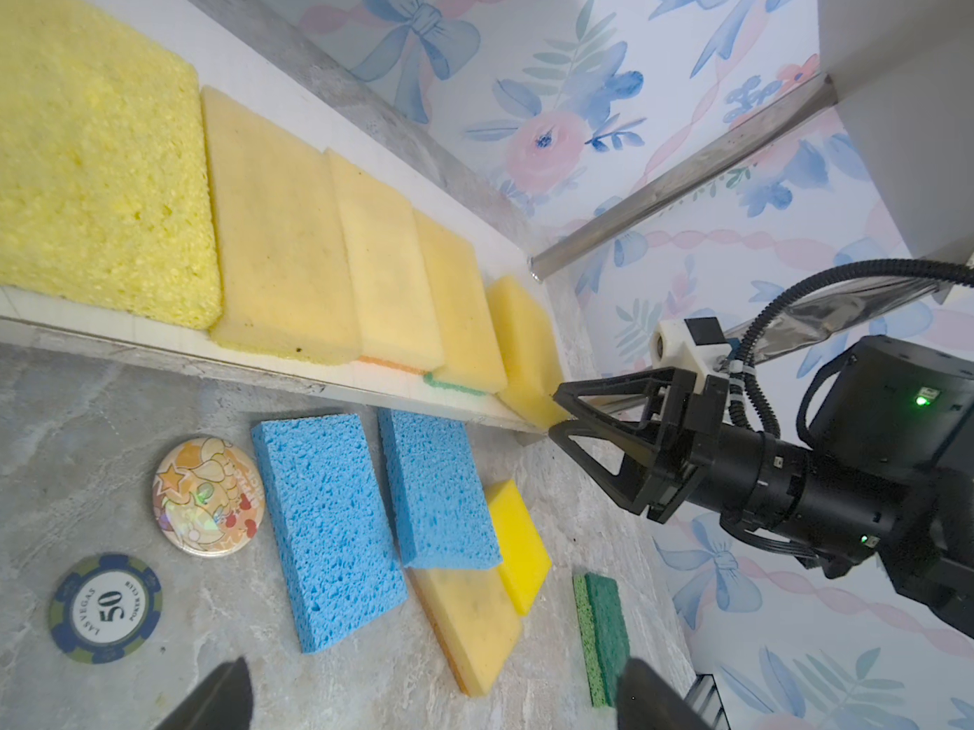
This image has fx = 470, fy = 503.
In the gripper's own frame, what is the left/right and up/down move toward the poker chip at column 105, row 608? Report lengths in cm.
left 13.4 and down 6.6
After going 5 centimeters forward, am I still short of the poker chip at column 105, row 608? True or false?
True
